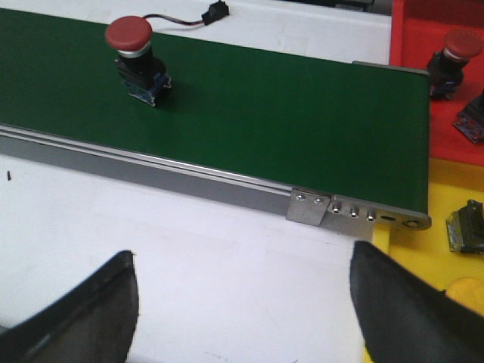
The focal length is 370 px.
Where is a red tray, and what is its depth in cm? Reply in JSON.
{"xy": [420, 22], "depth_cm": 49.8}
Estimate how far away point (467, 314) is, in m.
0.074
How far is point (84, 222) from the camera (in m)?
0.380
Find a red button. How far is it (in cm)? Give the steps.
Position in the image: (128, 33)
Edge pixels: (105, 33), (151, 33)
Size in pixels = 151 - 105 = 46 px
Physical size ≈ 3.6 cm
Depth = focal length * physical size / size in pixels = 370 * 3.6 / 46 = 29.0 cm
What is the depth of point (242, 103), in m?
0.357
